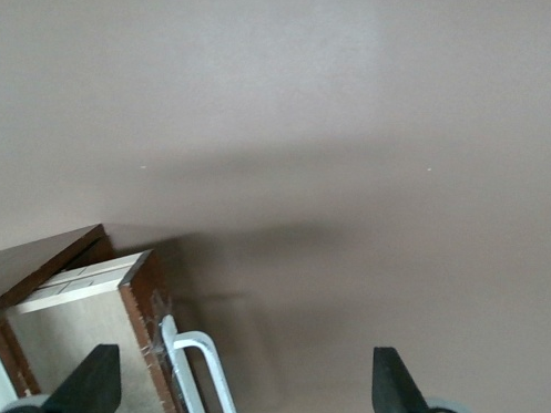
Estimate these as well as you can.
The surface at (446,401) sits 575 millimeters from the camera.
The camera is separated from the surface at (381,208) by 512 millimeters.
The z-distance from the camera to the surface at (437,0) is 451 millimeters.
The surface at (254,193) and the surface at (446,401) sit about 379 millimeters from each other.
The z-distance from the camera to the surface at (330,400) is 584 millimeters.
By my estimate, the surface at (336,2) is 452 millimeters from the camera.
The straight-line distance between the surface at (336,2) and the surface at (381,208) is 237 millimeters.
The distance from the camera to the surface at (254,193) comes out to 507 millimeters.
